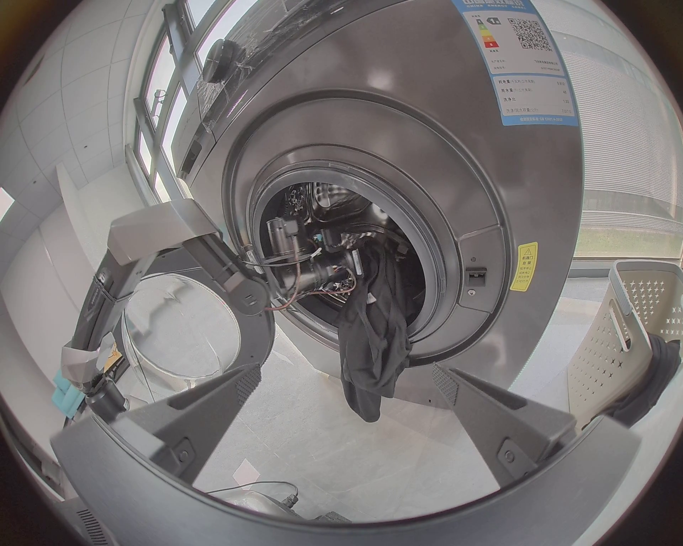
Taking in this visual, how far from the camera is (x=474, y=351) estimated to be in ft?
0.722

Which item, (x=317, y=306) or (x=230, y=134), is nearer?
(x=230, y=134)

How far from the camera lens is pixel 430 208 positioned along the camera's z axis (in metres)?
0.154

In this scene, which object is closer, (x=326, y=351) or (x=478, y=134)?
(x=478, y=134)

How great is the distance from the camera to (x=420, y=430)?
0.380 metres

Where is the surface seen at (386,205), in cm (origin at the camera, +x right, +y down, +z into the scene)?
(4.2, -6.4, 16.7)

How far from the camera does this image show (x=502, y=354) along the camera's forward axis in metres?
0.197

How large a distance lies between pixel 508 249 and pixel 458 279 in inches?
2.47

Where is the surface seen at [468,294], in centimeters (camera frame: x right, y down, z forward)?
(14.2, 2.5, 18.2)

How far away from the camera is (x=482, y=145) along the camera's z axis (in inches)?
3.78

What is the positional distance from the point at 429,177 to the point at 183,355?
58.0cm

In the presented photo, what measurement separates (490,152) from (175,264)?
480 mm

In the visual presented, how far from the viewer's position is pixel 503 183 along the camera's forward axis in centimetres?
10.4

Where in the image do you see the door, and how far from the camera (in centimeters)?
[178,335], 32.3 centimeters

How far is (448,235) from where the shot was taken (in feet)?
0.525

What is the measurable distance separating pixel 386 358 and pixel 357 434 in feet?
1.233

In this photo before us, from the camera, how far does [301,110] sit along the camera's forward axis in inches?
5.48

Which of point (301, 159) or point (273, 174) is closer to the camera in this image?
point (301, 159)
